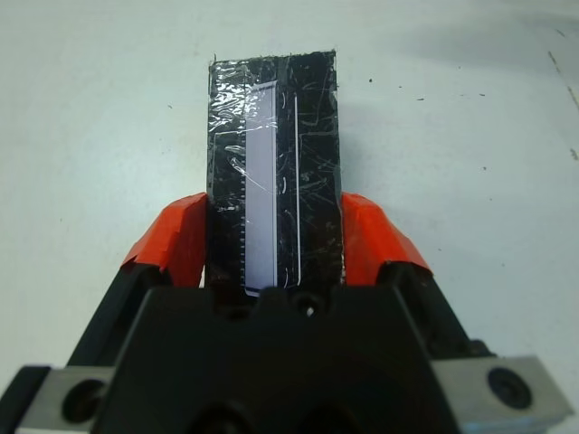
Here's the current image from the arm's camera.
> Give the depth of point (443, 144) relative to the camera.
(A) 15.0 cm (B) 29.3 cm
(A) 15.0 cm
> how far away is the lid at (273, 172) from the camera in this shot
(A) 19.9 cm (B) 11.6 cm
(B) 11.6 cm
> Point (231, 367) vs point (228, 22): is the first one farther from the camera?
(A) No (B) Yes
(A) No
